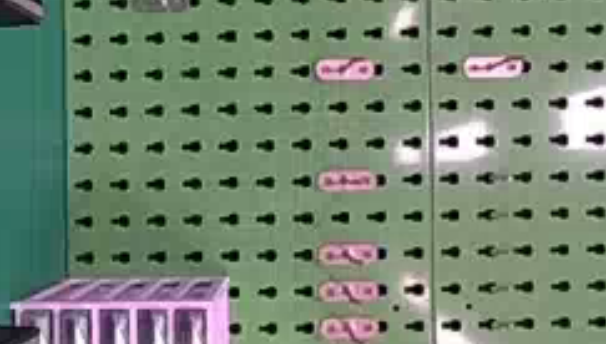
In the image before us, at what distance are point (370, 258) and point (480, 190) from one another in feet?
0.570

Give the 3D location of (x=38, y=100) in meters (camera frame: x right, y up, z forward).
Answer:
(-0.319, 0.086, 0.634)

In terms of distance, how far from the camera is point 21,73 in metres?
0.591

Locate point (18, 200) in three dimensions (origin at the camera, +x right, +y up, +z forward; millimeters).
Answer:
(-316, -32, 583)

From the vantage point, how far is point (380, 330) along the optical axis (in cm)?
76.3

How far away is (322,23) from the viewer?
2.400 ft

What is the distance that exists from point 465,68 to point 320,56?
0.196m

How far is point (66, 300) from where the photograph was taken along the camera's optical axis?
583 mm

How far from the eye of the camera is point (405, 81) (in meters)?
0.735

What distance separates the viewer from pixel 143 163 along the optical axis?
2.373 ft

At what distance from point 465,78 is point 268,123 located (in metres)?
0.273

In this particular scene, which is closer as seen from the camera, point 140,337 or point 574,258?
point 140,337

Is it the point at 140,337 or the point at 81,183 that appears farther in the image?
the point at 81,183

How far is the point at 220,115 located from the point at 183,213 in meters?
0.141

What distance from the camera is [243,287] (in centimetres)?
72.7

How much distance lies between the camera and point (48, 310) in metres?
0.572

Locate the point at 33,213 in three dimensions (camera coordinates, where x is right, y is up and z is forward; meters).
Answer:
(-0.318, -0.049, 0.620)

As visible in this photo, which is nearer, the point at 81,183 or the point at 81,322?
the point at 81,322

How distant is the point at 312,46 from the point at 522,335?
0.484m

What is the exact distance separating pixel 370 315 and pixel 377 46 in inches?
14.36

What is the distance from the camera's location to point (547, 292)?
0.741 metres
